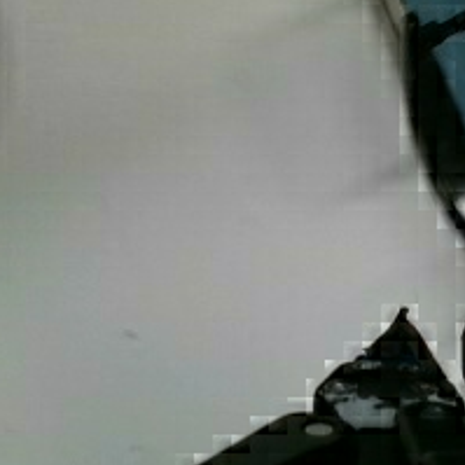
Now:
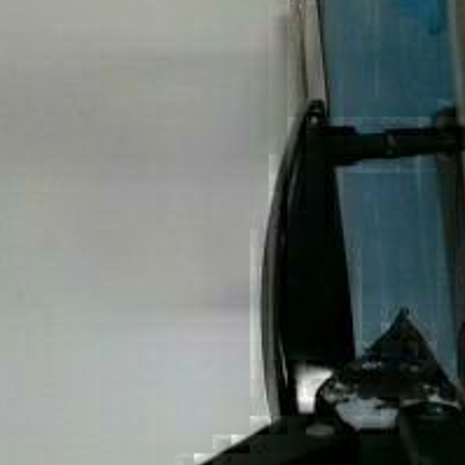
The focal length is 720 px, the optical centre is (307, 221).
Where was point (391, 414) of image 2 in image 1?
on the gripper
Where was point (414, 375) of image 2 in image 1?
on the gripper
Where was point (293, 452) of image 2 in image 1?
on the gripper
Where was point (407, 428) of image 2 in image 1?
on the gripper
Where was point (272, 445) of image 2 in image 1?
on the gripper
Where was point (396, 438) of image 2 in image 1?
on the gripper
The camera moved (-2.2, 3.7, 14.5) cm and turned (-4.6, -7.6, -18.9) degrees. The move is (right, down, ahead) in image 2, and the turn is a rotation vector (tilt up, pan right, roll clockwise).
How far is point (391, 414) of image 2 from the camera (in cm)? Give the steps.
In image 1: it moves with the camera, so can't triangulate
Estimated depth ≈ 11.5 cm
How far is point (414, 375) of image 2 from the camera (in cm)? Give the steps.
In image 1: it moves with the camera, so can't triangulate
Estimated depth ≈ 13.5 cm
